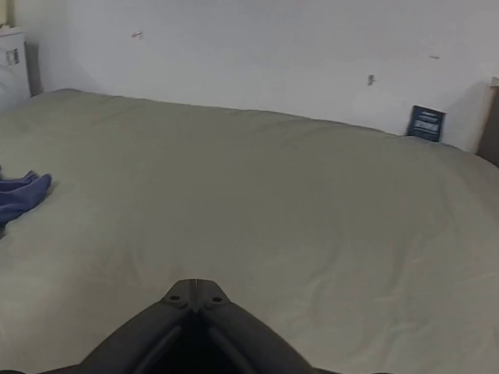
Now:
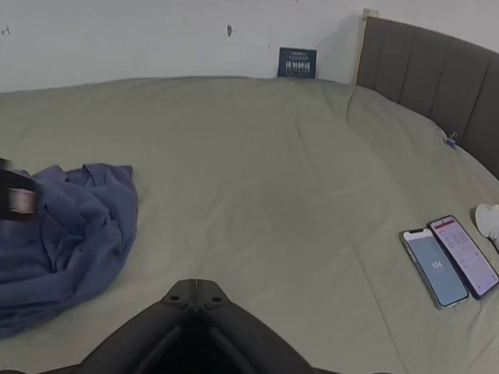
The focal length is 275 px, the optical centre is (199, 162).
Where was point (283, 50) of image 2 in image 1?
[415, 108]
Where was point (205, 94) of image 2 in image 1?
[353, 147]
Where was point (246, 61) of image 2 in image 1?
[380, 114]
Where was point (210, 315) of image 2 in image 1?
on the gripper
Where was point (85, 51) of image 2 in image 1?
[222, 74]
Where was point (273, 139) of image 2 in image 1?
[429, 212]
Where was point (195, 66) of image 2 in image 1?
[331, 110]
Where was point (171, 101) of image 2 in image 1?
[322, 149]
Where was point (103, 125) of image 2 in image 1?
[261, 164]
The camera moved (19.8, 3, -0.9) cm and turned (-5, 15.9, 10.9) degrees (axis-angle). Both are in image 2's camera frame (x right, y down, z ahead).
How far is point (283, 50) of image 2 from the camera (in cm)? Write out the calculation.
In image 1: (415, 108)
Lens distortion: too large to triangulate
Depth ≈ 108.2 cm
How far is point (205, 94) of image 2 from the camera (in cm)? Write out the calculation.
In image 1: (353, 147)
Lens distortion: too large to triangulate
Depth ≈ 83.5 cm
